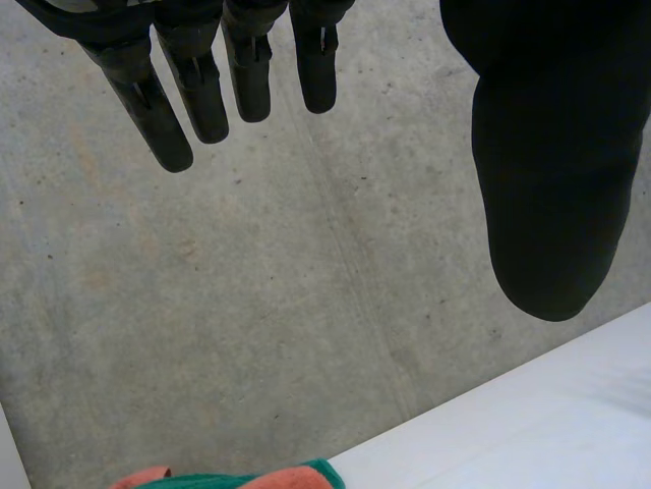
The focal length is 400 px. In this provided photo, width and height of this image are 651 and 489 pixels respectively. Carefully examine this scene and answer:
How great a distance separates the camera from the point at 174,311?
640mm

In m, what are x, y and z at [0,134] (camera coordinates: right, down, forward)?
(-0.501, -0.174, 0.609)

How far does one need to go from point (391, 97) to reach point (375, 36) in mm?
119

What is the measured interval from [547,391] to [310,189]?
1.637 ft

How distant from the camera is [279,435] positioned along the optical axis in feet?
2.15

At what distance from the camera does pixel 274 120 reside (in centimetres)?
69.2

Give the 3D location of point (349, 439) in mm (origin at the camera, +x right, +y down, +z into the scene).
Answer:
(39, 326, 676)

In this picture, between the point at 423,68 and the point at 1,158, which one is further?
the point at 423,68

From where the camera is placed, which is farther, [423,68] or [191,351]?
[423,68]

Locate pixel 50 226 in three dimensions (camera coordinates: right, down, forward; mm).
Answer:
(-428, -33, 614)

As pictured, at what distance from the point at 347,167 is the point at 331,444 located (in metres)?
0.48

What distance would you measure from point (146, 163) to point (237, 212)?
165 mm

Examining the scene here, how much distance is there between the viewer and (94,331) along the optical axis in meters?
0.62

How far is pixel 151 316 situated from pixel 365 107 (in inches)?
20.22

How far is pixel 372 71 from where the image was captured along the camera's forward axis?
733 mm

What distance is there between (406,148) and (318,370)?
0.43 meters

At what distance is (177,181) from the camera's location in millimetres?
654

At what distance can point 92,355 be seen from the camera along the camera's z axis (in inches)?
24.12

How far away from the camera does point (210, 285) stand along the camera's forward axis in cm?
65.2

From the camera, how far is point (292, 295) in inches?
26.63
